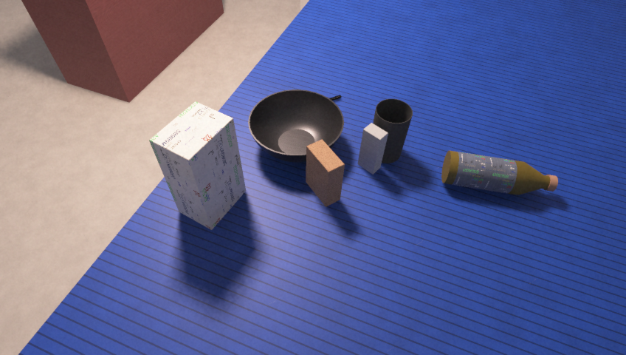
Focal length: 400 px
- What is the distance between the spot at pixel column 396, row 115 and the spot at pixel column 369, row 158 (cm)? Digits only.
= 10.8
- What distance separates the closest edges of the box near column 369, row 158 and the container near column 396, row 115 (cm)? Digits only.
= 0.8
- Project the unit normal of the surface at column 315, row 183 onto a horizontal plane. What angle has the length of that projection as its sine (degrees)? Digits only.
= 90
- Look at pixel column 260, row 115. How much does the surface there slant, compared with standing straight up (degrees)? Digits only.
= 25
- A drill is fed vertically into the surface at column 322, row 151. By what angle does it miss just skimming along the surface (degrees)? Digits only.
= 90
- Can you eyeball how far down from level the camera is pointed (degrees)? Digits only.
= 51
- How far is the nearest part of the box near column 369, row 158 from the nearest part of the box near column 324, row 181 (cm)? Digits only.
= 8.1
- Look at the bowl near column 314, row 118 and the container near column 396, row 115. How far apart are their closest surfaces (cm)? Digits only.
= 5.6
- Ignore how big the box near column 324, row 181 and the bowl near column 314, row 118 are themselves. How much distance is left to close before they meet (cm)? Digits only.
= 0.5
